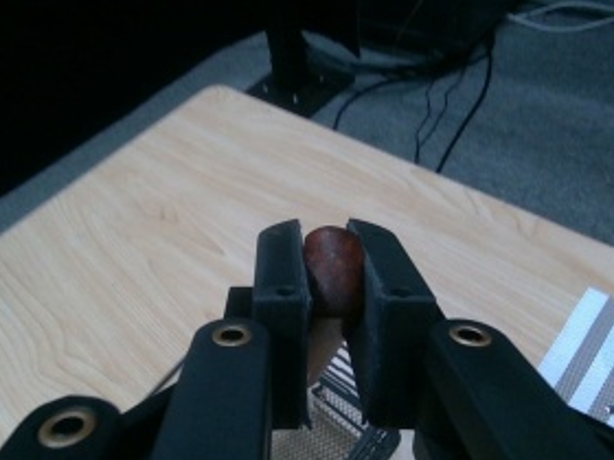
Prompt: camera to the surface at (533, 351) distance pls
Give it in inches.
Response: 13.8

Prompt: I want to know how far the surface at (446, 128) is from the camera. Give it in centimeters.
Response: 142.4

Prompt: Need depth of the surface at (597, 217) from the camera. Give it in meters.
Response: 1.151

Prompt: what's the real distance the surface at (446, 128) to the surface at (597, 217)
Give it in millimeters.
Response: 469

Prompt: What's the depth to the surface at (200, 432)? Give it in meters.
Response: 0.051

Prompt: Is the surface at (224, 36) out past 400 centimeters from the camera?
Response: no

